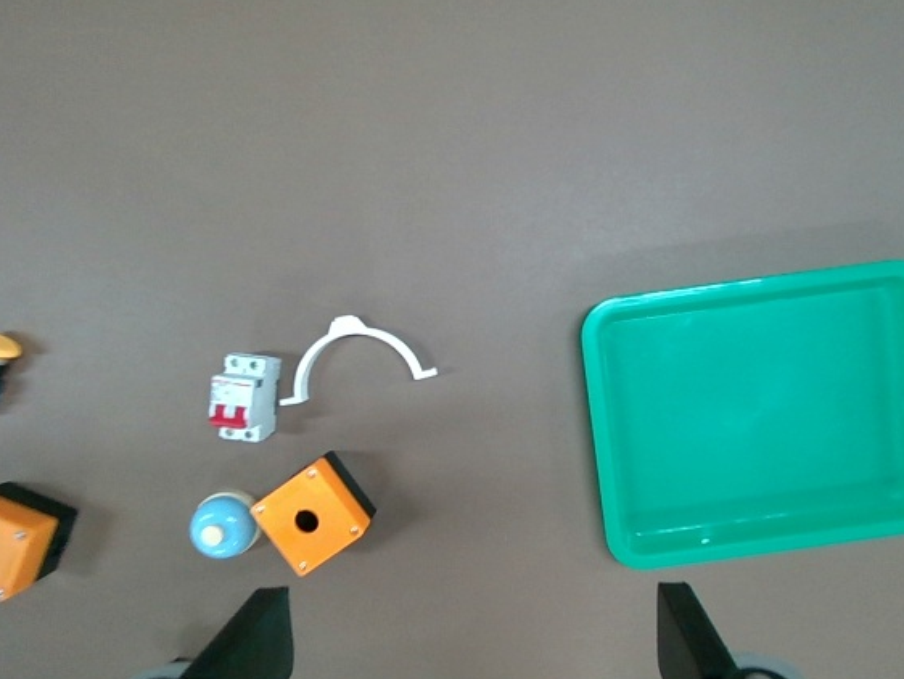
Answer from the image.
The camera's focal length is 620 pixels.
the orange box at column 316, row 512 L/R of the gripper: left
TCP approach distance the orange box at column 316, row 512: 38.1 centimeters
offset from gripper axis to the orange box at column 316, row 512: 16.3 centimeters to the left / 11.3 centimeters down
